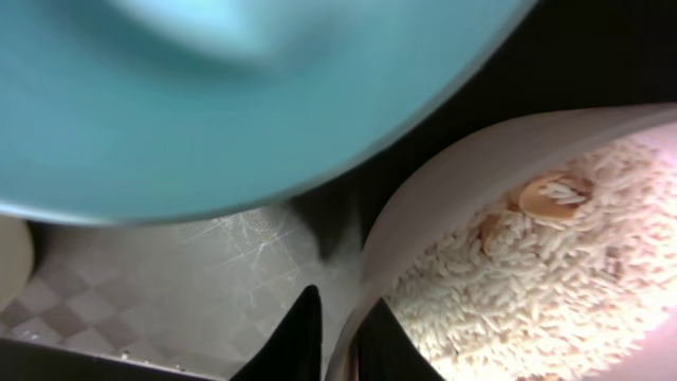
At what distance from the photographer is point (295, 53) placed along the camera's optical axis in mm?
79

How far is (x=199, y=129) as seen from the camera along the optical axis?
67mm

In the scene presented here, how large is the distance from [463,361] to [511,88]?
8.3 cm

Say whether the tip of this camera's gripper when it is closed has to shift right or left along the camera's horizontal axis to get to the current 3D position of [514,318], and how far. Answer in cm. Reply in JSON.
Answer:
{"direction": "right", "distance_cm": 5.6}

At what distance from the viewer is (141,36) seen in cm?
7.9

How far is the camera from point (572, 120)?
90 millimetres

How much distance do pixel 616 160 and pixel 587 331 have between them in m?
0.056

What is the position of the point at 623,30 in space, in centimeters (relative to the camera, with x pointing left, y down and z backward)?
(-7.1, -3.9, -8.4)

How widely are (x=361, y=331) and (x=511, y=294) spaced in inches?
2.31

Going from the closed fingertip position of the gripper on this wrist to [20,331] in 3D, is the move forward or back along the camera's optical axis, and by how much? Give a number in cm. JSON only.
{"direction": "forward", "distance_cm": 2.3}

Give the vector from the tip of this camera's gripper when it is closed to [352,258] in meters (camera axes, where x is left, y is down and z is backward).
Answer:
(-0.006, -0.013, -0.013)

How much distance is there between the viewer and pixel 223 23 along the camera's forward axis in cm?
7.9

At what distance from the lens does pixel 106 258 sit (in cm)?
10.7

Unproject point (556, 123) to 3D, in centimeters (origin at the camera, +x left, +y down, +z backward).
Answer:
(-5.8, -1.7, -8.9)

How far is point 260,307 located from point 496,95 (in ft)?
0.316

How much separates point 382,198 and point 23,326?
0.129m

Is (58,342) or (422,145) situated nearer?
(422,145)

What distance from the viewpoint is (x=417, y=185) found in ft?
0.308

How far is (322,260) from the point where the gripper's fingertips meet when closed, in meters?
0.019

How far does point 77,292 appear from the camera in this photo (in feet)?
0.366

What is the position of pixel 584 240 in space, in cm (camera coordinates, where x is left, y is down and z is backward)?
(-7.2, 1.5, -9.9)

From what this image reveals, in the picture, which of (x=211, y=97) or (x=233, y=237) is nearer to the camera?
(x=211, y=97)

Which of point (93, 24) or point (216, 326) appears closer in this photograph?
point (93, 24)

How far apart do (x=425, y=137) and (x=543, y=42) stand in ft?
0.119

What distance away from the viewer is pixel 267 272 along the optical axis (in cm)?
10.9
